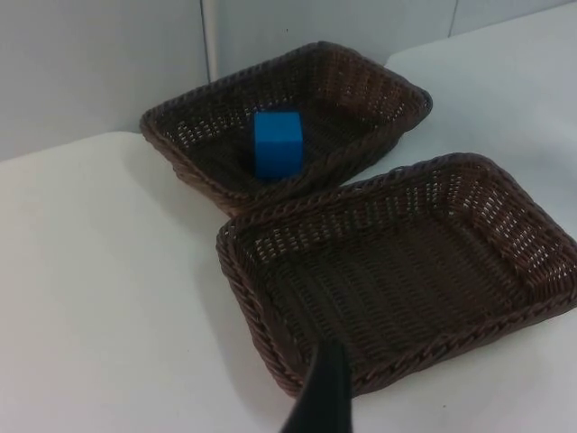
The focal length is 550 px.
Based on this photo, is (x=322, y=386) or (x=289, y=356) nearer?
(x=322, y=386)

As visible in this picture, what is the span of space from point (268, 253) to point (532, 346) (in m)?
0.248

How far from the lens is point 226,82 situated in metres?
0.635

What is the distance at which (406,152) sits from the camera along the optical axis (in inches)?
26.40

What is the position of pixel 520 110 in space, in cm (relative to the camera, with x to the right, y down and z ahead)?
(30.3, -15.4, 73.9)

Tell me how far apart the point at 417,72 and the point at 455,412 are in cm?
51.2

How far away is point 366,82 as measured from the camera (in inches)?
26.73

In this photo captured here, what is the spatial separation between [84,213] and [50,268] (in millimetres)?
75

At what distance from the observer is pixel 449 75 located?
793 millimetres

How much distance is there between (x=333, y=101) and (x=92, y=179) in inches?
12.17

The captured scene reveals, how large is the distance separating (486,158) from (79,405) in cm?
43.7

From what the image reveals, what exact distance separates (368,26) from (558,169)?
1.039 feet

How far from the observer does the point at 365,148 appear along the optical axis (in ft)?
1.865

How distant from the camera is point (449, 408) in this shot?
448mm

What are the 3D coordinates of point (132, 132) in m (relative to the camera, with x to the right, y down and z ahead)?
(-0.198, -0.118, 0.690)

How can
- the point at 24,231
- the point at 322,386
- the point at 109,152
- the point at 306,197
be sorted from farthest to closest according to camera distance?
the point at 109,152, the point at 24,231, the point at 306,197, the point at 322,386

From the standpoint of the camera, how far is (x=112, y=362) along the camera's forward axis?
46.7 cm

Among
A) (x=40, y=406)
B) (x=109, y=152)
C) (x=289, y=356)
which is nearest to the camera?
(x=289, y=356)

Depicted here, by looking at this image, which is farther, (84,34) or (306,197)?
(84,34)

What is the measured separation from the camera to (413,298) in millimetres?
504

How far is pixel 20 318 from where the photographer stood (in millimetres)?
494

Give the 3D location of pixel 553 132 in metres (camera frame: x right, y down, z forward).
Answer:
(0.331, -0.120, 0.707)

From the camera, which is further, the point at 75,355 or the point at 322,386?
the point at 75,355
